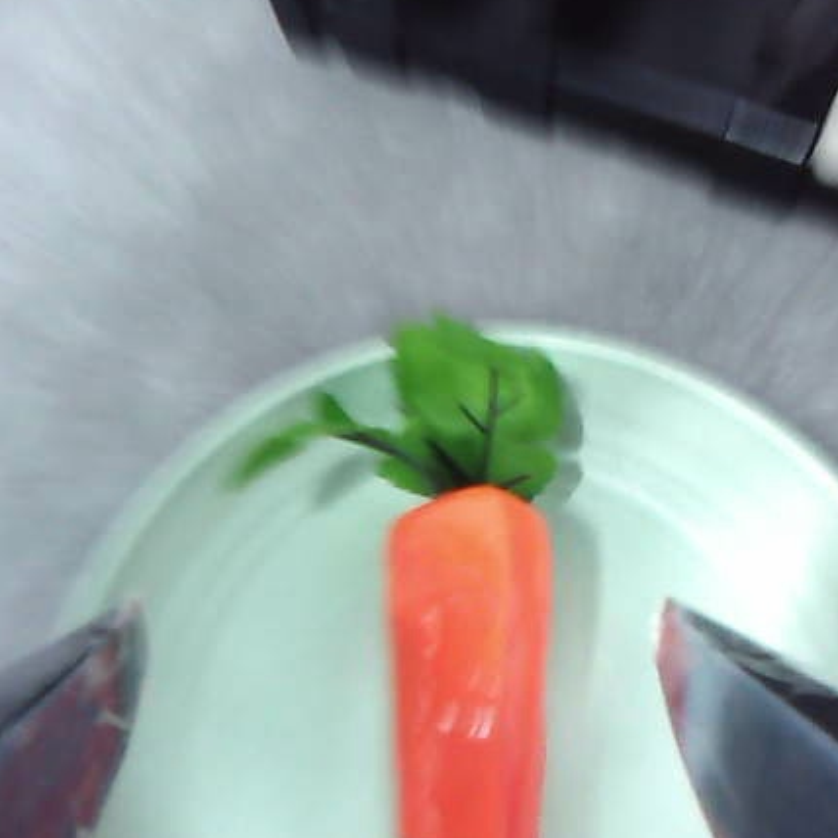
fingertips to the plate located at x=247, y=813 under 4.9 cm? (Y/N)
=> N
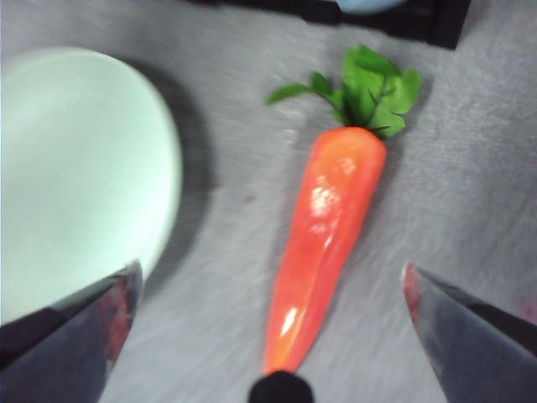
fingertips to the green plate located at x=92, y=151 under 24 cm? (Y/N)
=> Y
